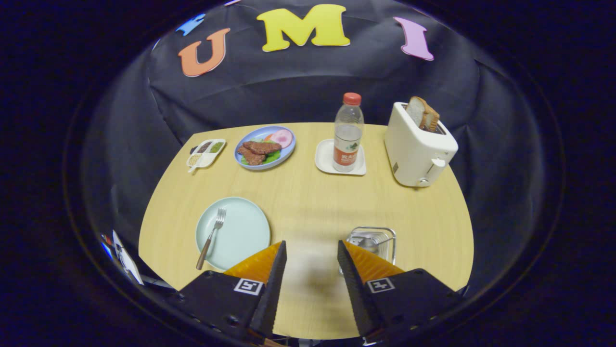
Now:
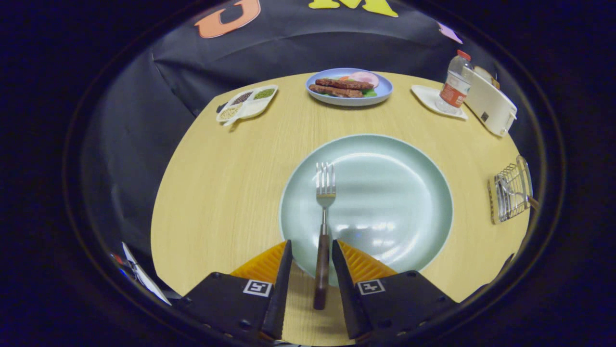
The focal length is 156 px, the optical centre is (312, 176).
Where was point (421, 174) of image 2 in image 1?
[265, 225]
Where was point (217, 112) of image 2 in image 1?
[189, 153]
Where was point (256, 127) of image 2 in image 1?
[204, 177]
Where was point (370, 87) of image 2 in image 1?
[276, 150]
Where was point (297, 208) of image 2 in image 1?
[205, 229]
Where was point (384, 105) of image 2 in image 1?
[279, 167]
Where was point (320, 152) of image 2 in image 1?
[218, 204]
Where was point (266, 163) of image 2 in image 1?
[202, 203]
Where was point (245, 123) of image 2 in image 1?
[200, 171]
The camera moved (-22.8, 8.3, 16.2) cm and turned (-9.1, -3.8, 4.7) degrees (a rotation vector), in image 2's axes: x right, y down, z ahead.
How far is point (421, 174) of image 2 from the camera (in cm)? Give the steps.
Match in image 1: (265, 225)
Lens distortion: too large to triangulate
Depth by eye ≈ 17.9 cm
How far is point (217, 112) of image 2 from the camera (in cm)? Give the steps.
Match in image 1: (189, 153)
Lens distortion: too large to triangulate
Depth by eye ≈ 39.0 cm
